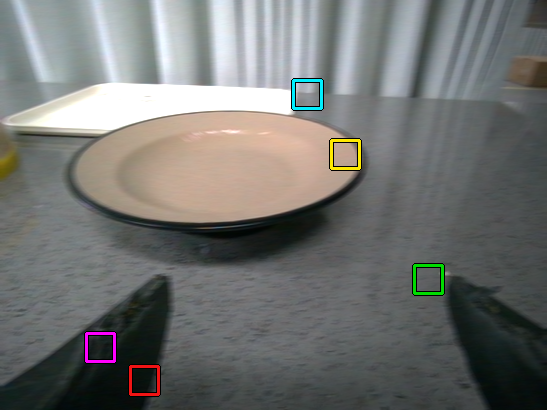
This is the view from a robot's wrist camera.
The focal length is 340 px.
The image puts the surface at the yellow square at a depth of 27.4cm.
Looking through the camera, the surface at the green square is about 21.8cm away.
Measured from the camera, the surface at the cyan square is 71.1cm away.
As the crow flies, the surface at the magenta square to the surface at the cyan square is 70.5cm.
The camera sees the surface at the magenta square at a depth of 6.8cm.
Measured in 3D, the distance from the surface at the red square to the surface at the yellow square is 22.7cm.
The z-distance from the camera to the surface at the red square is 8.5cm.
